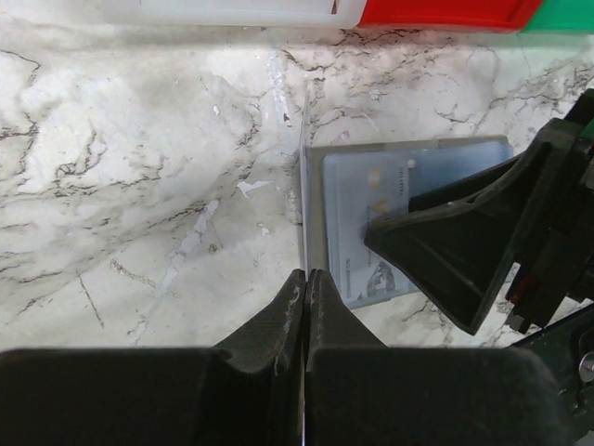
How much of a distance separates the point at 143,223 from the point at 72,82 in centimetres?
7.3

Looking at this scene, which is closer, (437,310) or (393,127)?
(393,127)

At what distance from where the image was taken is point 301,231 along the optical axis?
0.800 ft

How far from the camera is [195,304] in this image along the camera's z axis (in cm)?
22.7

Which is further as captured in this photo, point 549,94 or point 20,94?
point 549,94

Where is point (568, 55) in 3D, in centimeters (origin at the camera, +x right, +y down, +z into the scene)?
(21.9, -13.5, 30.5)

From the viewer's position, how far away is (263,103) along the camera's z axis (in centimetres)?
22.8

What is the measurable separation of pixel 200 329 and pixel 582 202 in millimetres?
196

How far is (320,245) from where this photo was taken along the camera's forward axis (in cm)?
24.9

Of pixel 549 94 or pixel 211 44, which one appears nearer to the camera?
pixel 211 44

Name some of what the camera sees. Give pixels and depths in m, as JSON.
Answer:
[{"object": "holder", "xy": [483, 157], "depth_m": 0.283}]

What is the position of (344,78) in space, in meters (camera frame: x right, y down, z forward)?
(0.029, -0.087, 0.243)

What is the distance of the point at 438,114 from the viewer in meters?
0.27

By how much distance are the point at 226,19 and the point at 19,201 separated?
0.417 ft

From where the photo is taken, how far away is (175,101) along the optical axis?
0.697ft

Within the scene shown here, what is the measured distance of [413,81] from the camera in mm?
259

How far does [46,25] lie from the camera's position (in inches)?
7.51

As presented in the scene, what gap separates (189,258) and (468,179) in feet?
0.53
